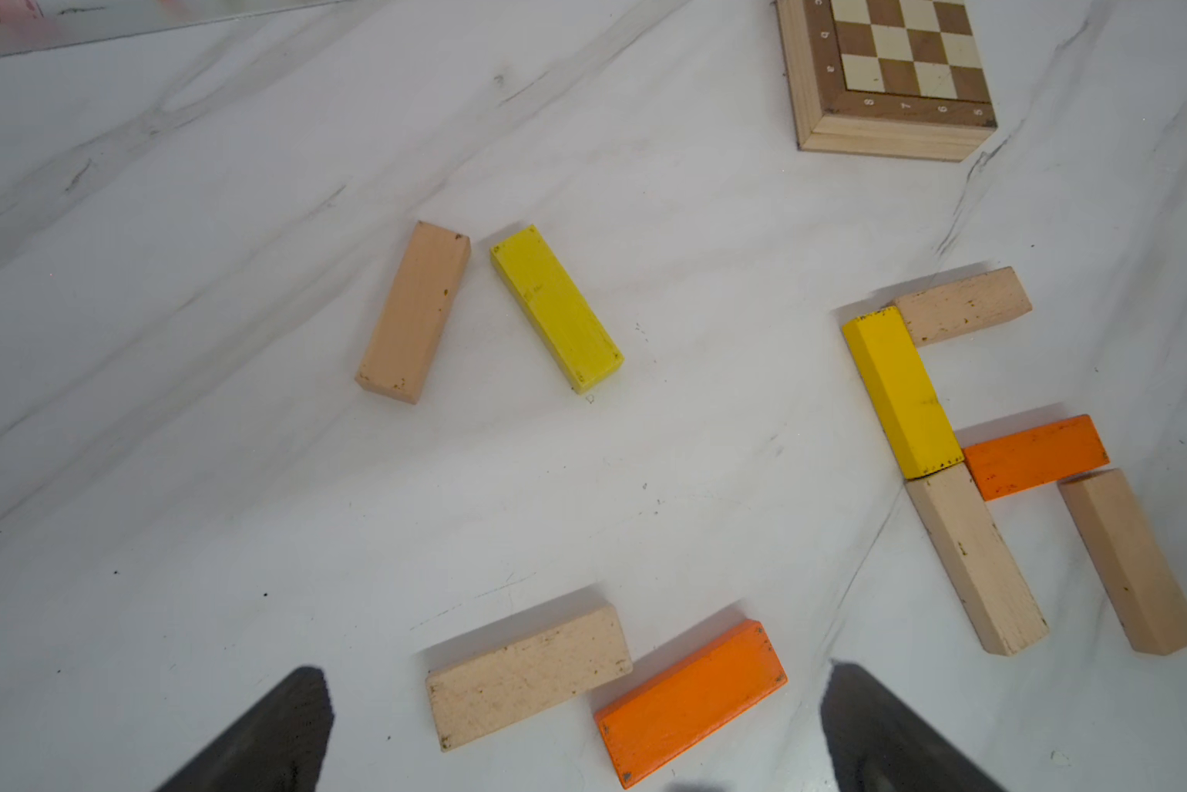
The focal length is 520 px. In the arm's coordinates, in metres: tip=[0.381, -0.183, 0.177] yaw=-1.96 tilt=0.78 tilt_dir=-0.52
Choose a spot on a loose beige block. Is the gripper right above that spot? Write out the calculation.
Loose beige block: pixel (526, 679)
Where the gripper would land: (537, 623)
Offset right in the picture: about -0.004 m
Offset up in the picture: about -0.021 m
Picture right, in the arm's axes = (cos(yaw), sin(yaw)) = (cos(-1.96), sin(-1.96)) = (-0.379, -0.925)
Picture up, in the arm's axes = (-sin(yaw), cos(yaw)) = (0.925, -0.379)
Move = offset right * picture right + offset up * picture up = -0.004 * (-0.379, -0.925) + (-0.021) * (0.925, -0.379) = (-0.018, 0.012) m
Target = tip + move = (0.381, -0.183) + (-0.018, 0.012) = (0.363, -0.171) m
Length of the move = sqrt((-0.018)^2 + 0.012^2) = 0.022 m
Lined up (within 0.02 m)? 0.022 >= 0.02, so no
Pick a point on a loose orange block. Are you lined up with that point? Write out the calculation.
Loose orange block: pixel (692, 702)
Where the gripper would land: (537, 623)
Offset right in the picture: about 0.071 m
Offset up in the picture: about -0.031 m
Picture right, in the arm's axes = (cos(yaw), sin(yaw)) = (cos(-1.96), sin(-1.96)) = (-0.379, -0.925)
Picture up, in the arm's axes = (-sin(yaw), cos(yaw)) = (0.925, -0.379)
Move = offset right * picture right + offset up * picture up = 0.071 * (-0.379, -0.925) + (-0.031) * (0.925, -0.379) = (-0.056, -0.054) m
Target = tip + move = (0.381, -0.183) + (-0.056, -0.054) = (0.325, -0.237) m
Length of the move = sqrt((-0.056)^2 + (-0.054)^2) = 0.078 m
Lined up (within 0.02 m)? 0.078 >= 0.02, so no
